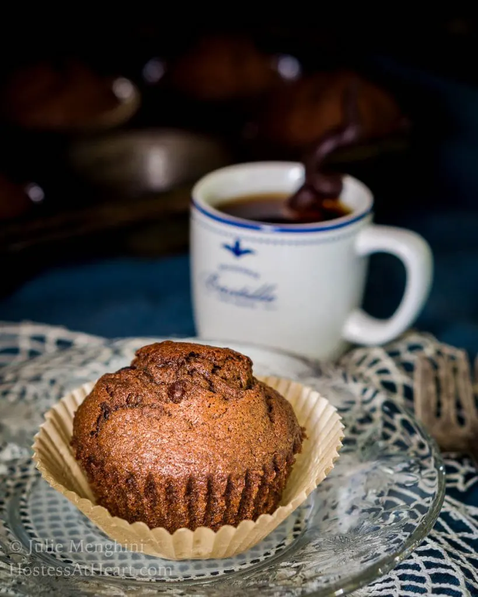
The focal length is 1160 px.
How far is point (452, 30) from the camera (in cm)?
76.5
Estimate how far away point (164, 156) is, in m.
0.65
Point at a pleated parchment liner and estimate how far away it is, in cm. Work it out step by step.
Location: (202, 537)
Edges: (52, 487), (331, 467)
Size in the image = √((331 − 52)² + (487 − 467)²) = 280 px
Actual size ≈ 9.3 cm
Depth = focal length × actual size ÷ size in the image = 1160 × 9.3 ÷ 280 = 38.5 cm
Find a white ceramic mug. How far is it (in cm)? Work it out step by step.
Location: (295, 267)
Edges: (192, 242), (424, 299)
Size in the image = √((424 − 192)² + (299 − 242)²) = 239 px
Actual size ≈ 9.8 cm
Depth = focal length × actual size ÷ size in the image = 1160 × 9.8 ÷ 239 = 47.6 cm
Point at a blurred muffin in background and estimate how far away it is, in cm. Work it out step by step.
Location: (325, 109)
Edges: (259, 118), (395, 102)
Size in the image = √((395 − 259)² + (118 − 102)²) = 137 px
Actual size ≈ 7.5 cm
Depth = focal length × actual size ÷ size in the image = 1160 × 7.5 ÷ 137 = 63.5 cm
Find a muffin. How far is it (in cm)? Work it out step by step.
Location: (186, 438)
Edges: (73, 431), (299, 447)
Size in the image = √((299 − 73)² + (447 − 431)²) = 227 px
Actual size ≈ 7.3 cm
Depth = focal length × actual size ÷ size in the image = 1160 × 7.3 ÷ 227 = 37.3 cm
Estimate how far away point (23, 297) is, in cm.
56.1
